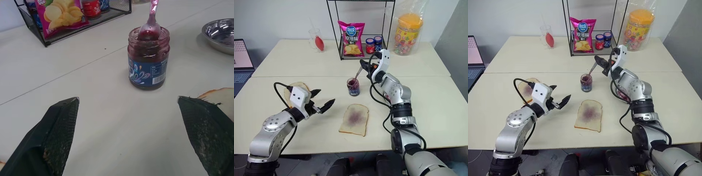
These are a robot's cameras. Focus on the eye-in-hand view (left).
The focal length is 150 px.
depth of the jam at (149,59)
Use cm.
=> 18.2 centimetres
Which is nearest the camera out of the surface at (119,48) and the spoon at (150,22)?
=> the spoon at (150,22)
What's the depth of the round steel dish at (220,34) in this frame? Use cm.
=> 31.0 centimetres
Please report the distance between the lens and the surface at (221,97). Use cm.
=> 18.4 centimetres
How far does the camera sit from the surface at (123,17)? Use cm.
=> 46.0 centimetres
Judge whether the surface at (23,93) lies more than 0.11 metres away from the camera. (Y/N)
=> Y
